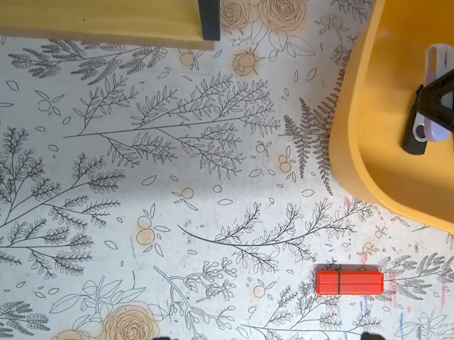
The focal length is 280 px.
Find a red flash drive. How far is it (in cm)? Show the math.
Location: (335, 282)
Edge pixels: (317, 282), (383, 282)
Span in pixels = 383 - 317 = 66 px
Actual span ~ 5.5 cm
Distance = focal length * actual span / span in pixels = 280 * 5.5 / 66 = 23.3 cm
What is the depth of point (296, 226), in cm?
22.3
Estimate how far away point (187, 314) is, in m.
0.21
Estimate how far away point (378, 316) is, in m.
0.23
